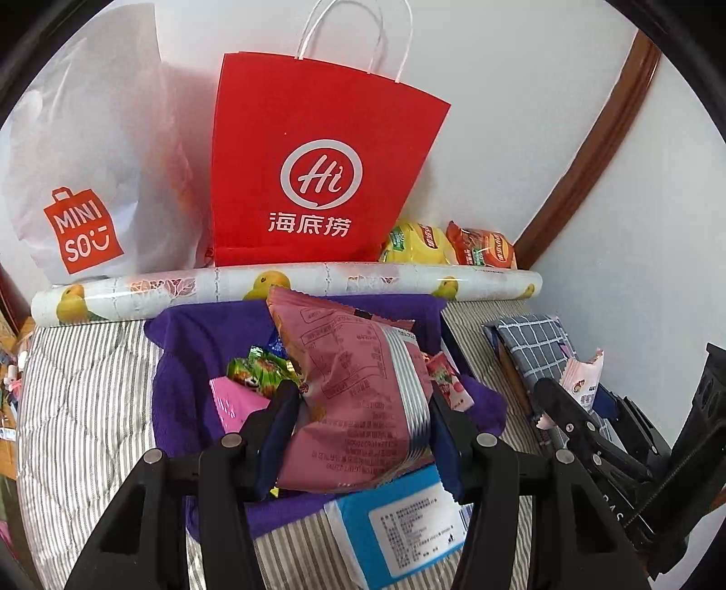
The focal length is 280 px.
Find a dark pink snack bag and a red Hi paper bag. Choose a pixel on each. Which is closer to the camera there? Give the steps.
Dark pink snack bag: pixel (366, 385), depth ≈ 9.2 cm
Red Hi paper bag: pixel (318, 148), depth ≈ 23.0 cm
Compare the depths: 9.2 < 23.0
Closer to the camera: dark pink snack bag
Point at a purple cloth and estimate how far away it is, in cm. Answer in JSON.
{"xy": [203, 336], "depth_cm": 25.4}
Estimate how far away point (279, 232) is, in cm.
30.4
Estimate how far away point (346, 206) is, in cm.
29.6
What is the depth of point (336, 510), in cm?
17.1
